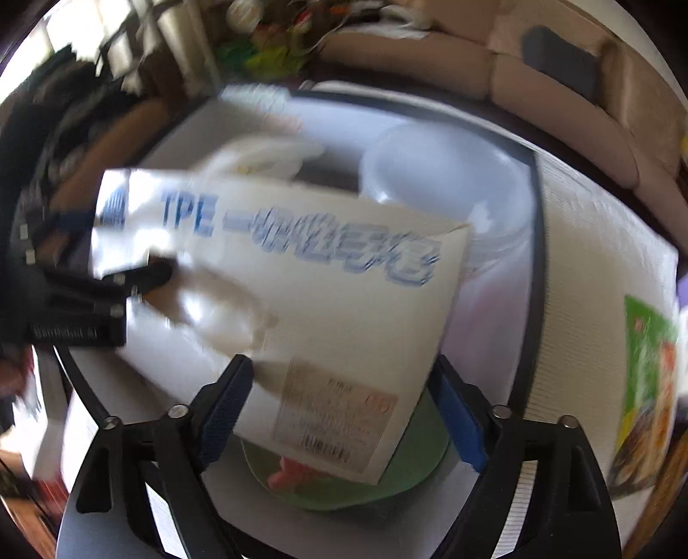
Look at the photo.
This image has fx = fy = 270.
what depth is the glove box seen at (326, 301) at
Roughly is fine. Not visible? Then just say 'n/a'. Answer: Measured from the camera, the glove box seen at (326, 301) is 10 cm away.
